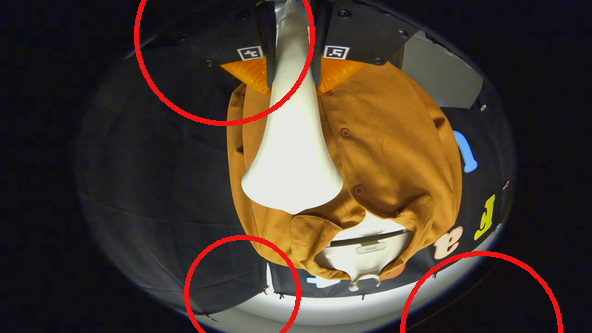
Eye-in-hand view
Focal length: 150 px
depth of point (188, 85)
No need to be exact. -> About 0.49 m.
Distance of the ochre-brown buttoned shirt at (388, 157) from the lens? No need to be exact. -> About 0.20 m.
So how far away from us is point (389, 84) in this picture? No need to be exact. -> About 0.22 m.
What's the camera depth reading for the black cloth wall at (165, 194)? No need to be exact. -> About 0.40 m.
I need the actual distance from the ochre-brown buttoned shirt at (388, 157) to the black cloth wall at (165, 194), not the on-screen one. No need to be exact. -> About 0.67 m.
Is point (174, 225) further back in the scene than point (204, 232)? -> Nope.
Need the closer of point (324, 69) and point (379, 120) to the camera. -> Point (324, 69).
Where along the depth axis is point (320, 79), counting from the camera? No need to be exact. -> About 0.10 m.
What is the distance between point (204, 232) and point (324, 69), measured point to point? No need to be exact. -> About 0.74 m.
